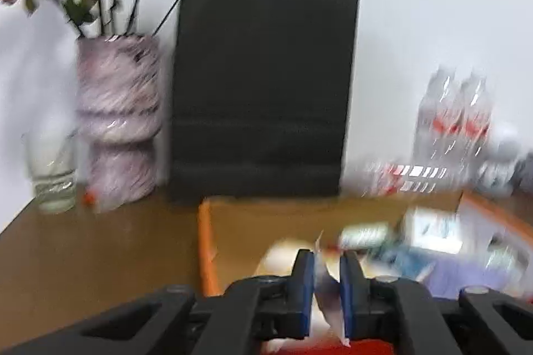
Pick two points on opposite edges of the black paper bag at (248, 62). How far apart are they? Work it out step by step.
Actual size ≈ 25.8 cm
Opposite edges: (172, 56), (353, 72)
Apparent size = √((353 - 172)² + (72 - 56)²) = 182 px
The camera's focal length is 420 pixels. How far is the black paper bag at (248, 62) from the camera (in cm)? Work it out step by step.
Depth = focal length · actual size / apparent size = 420 · 25.8 / 182 = 59.5 cm
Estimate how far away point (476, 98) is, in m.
0.745
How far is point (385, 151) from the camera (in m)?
0.778
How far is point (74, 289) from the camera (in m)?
0.350
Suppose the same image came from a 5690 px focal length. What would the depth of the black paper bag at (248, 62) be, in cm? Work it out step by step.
Depth = focal length · actual size / apparent size = 5690 · 25.8 / 182 = 806.6 cm
